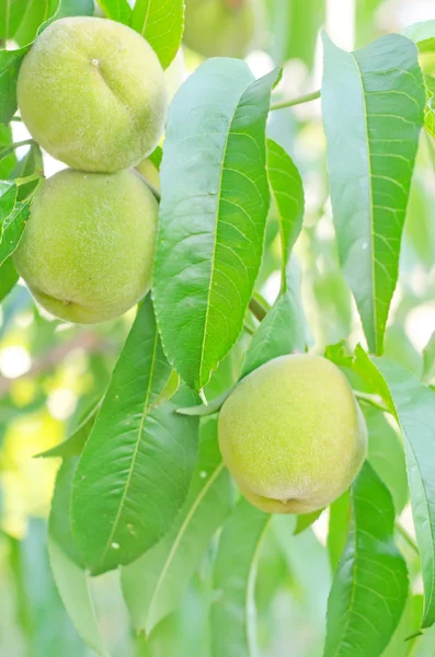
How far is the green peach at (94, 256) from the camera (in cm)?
72.9
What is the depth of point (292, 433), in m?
0.745
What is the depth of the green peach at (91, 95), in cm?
72.5
